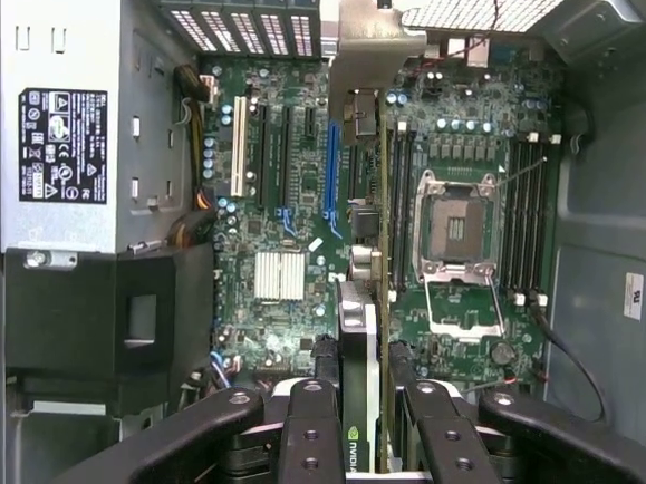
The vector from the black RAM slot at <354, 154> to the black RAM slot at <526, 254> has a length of 18.2 cm.
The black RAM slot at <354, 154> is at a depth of 39.3 cm.
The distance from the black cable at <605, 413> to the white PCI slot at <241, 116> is 36.6 cm.
